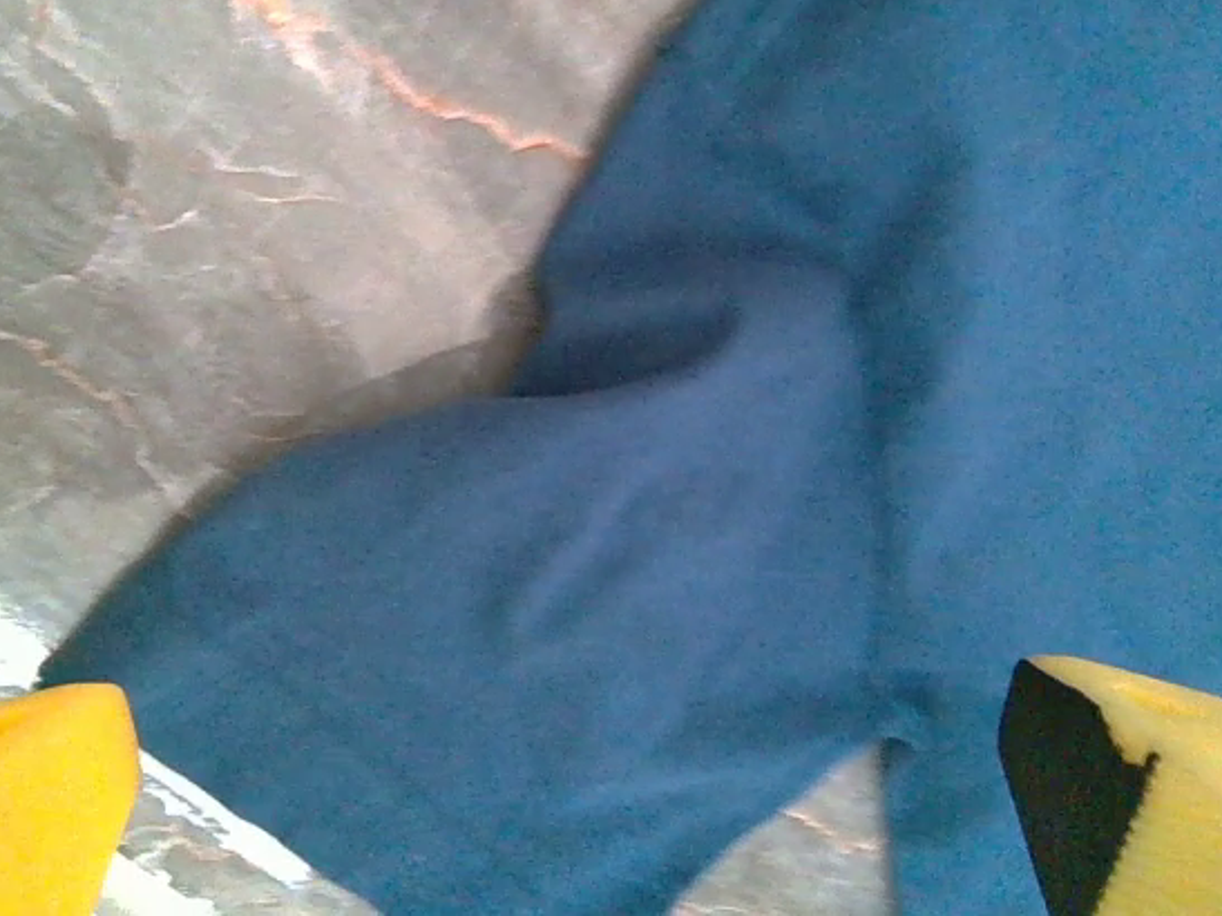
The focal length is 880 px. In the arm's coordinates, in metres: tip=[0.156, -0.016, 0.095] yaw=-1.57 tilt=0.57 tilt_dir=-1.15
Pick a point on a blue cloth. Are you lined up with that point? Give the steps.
Blue cloth: at (892, 401)
Where the gripper would land: (329, 470)
Error right in the picture ≈ 0.156 m
Error up in the picture ≈ -0.008 m (as if seen from straight overhead; perspective puts the point's pixel above the landing spot)
Picture right, in the arm's axes = (cos(yaw), sin(yaw)) = (cos(-1.57), sin(-1.57)) = (0.001, -1.000)
Picture up, in the arm's axes = (-sin(yaw), cos(yaw)) = (1.000, 0.001)
Move = error right · picture right + error up · picture up = 0.156 · (0.001, -1.000) + (-0.008) · (1.000, 0.001) = (-0.008, -0.156) m
Target = tip + move = (0.156, -0.016) + (-0.008, -0.156) = (0.148, -0.172) m
Distance to move = √((-0.008)² + (-0.156)²) = 0.156 m
Lined up (within 0.02 m)? 0.156 ≥ 0.02, so no
